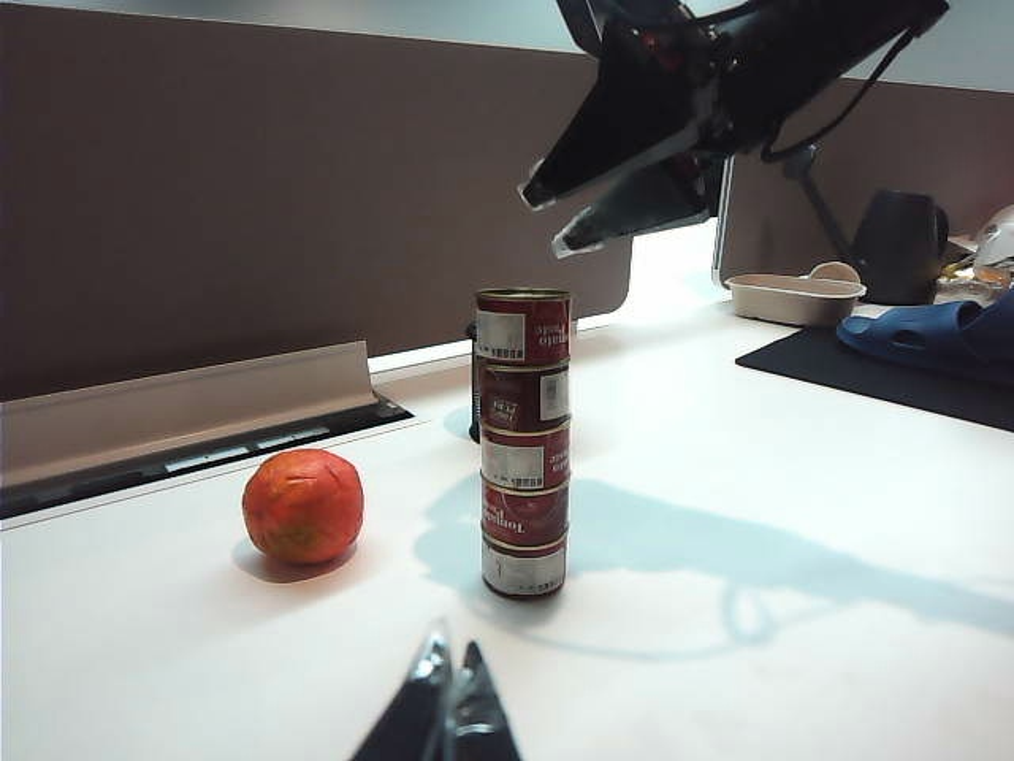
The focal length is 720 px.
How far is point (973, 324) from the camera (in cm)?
77.9
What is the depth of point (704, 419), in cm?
69.5
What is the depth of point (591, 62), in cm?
84.6
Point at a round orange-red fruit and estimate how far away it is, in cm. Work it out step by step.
Position in the image: (304, 492)
Edges: (243, 506), (363, 506)
Apparent size = 363 - 243 = 120 px
Physical size ≈ 7.0 cm
Distance from the camera = focal length * physical size / apparent size = 720 * 7.0 / 120 = 42.0 cm
